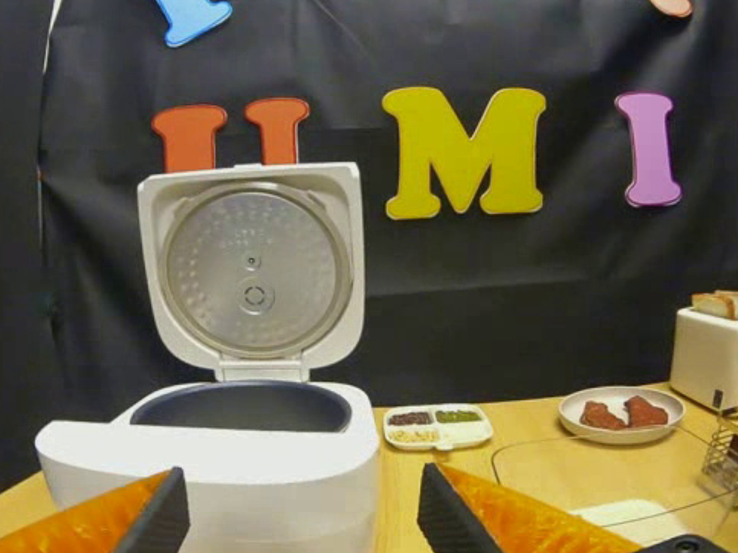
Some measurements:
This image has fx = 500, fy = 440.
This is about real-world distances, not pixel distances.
(1) distance pixel (x=482, y=165) and pixel (x=179, y=367)
Solution: about 765 mm
(2) Is the camera more than 230 mm away from pixel (x=300, y=346)?
Solution: yes
(3) How far back from the lens is pixel (x=482, y=165)?
Solution: about 933 mm
